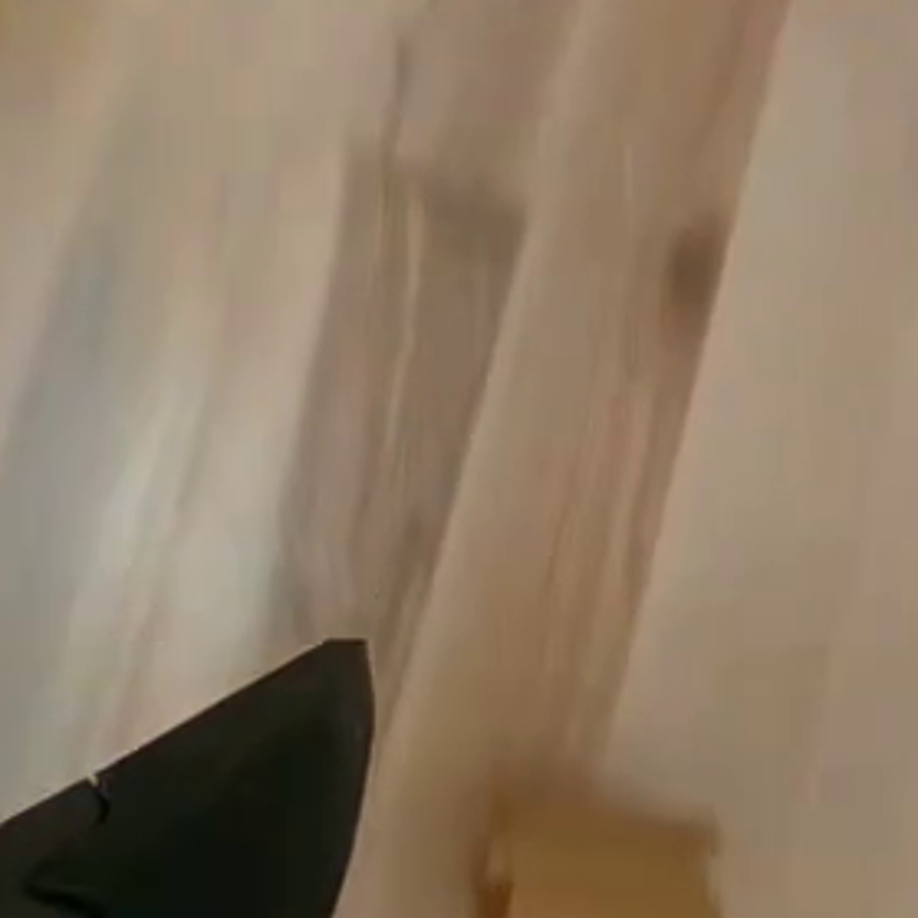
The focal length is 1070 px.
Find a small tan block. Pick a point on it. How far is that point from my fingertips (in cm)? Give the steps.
Where the fingertips would meet: at (691, 696), depth ≈ 11.0 cm
Small tan block: at (603, 890), depth ≈ 19.7 cm
Forward = object depth − fingertip depth = 19.7 − 11.0 = 8.7 cm
Right of the fingertips ≈ -0.8 cm
Down from the fingertips ≈ 5.1 cm
Total distance = √(forward² + right² + down²) = √(8.7² + (-0.8)² + 5.1²) = 10.1 cm
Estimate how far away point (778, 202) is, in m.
0.24
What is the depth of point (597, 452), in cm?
22.8
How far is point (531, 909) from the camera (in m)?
0.19
